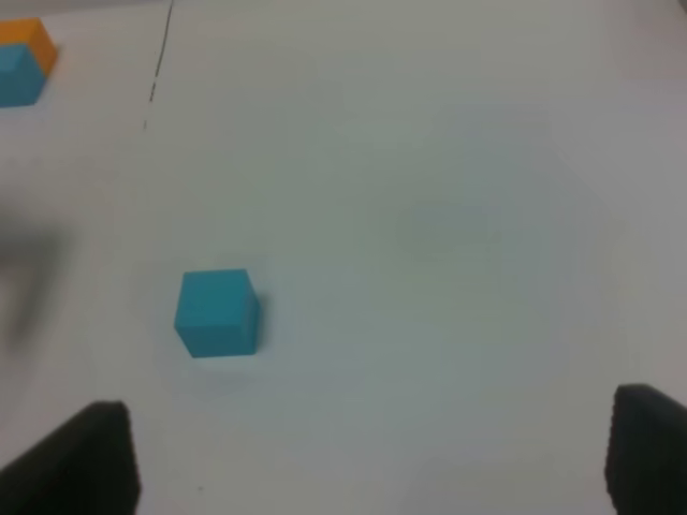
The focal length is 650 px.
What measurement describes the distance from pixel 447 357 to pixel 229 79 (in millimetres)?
348

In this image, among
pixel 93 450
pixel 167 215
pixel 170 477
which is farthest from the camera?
pixel 167 215

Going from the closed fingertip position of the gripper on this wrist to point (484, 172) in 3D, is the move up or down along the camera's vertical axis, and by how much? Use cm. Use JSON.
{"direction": "up", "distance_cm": 9.7}

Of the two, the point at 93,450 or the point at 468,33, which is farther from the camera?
the point at 468,33

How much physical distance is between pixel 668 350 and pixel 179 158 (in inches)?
15.22

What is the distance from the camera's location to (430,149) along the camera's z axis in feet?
1.735

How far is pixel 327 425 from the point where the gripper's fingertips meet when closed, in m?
0.273

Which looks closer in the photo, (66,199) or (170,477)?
(170,477)

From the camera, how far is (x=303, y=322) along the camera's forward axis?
431 millimetres

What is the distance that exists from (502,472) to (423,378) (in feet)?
0.230

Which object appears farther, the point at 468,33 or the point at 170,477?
the point at 468,33

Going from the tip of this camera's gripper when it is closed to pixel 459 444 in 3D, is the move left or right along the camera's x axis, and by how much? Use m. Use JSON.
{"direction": "right", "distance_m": 0.062}

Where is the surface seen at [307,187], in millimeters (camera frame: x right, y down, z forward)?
(-30, -56, 511)

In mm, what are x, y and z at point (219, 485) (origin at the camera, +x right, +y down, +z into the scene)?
(-70, 126, 366)

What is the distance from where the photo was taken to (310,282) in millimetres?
451

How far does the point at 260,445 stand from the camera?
1.244 feet

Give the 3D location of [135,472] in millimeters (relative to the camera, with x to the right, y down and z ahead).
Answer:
(-39, 40, 122)

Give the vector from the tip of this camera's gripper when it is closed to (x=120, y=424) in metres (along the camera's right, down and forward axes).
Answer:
(-0.041, -0.001, -0.006)

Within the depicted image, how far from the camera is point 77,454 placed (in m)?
0.098

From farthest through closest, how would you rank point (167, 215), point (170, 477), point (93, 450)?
point (167, 215)
point (170, 477)
point (93, 450)

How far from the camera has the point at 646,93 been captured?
0.556 meters

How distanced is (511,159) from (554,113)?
69 mm

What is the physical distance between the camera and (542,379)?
392 mm

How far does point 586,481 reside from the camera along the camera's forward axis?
1.156 ft

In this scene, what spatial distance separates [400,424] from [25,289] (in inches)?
11.04

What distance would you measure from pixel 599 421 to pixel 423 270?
145 millimetres

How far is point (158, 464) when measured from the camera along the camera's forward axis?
1.235ft
